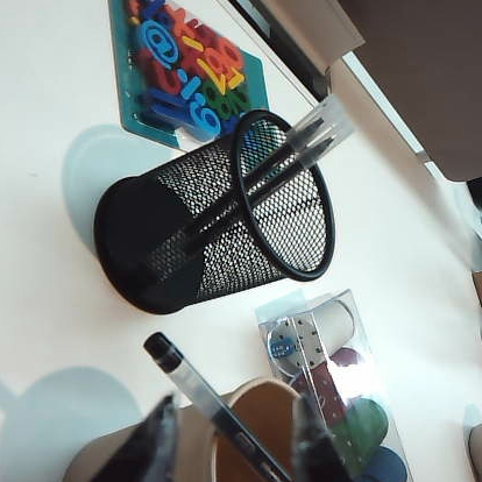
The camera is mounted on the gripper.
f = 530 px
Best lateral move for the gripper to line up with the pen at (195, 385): left.
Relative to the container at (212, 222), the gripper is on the right.
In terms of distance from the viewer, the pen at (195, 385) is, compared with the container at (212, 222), closer.
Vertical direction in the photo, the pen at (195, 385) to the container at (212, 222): up.
